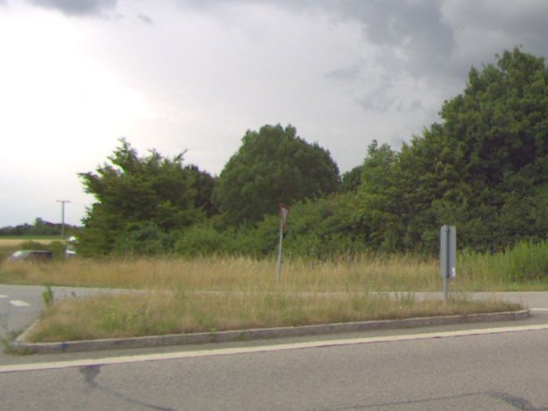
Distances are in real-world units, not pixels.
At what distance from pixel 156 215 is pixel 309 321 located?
104 ft

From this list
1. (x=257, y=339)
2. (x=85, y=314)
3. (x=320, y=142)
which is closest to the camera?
(x=257, y=339)

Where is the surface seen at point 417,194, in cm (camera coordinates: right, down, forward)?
(653, -48, 3360)

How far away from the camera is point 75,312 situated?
32.3 feet

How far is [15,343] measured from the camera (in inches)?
336

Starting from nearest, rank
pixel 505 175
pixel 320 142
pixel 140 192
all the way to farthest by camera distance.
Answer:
pixel 505 175 → pixel 140 192 → pixel 320 142

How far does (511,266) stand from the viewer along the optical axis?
63.5 ft

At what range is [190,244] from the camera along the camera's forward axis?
122ft

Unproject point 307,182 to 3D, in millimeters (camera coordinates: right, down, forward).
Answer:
(1991, -1286, 43350)

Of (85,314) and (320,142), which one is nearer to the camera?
(85,314)

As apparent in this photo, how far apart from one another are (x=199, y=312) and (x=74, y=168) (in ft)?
109

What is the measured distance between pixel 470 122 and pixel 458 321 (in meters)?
24.2

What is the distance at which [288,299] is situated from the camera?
1034cm

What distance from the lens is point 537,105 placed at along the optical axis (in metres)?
31.0

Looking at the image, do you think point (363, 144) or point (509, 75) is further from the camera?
point (363, 144)

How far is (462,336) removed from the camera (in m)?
8.44

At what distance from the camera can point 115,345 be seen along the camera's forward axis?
8547mm

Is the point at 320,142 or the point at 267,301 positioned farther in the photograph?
the point at 320,142

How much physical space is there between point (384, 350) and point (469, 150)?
24.5 meters

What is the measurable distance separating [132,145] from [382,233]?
656 inches

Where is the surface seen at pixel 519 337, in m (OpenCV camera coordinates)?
(2.87, 1.52, 8.41)

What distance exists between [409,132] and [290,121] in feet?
47.3

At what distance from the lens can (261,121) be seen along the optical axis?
44715 mm
